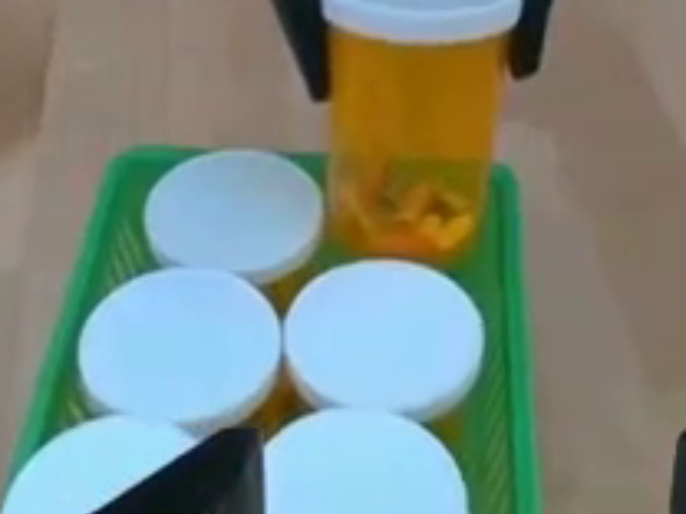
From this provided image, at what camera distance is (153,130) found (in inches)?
15.76

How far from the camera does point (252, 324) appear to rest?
0.800 ft

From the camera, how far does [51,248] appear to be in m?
0.356

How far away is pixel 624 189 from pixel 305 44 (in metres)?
0.174

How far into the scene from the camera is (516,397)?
0.239 metres

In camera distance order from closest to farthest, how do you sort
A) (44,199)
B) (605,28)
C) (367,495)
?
(367,495) → (44,199) → (605,28)

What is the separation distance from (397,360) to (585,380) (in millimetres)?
102

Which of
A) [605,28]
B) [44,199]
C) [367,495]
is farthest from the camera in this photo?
[605,28]

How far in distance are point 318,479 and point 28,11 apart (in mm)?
315

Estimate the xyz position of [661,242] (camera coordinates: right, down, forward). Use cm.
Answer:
(10.7, -0.5, 36.0)

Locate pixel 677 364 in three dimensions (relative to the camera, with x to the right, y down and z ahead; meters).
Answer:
(0.102, 0.033, 0.323)

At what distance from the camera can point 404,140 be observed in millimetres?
249

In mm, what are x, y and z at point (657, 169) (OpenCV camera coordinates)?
(114, -31, 386)

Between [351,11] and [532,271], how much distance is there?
14.3 cm

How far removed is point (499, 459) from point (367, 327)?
1.65 inches

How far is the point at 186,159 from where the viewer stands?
284 mm

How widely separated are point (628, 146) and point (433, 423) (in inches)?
7.86

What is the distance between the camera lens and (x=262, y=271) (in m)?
0.259

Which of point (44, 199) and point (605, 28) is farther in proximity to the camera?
point (605, 28)

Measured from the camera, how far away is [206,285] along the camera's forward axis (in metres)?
0.253

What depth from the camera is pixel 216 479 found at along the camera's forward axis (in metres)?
0.092
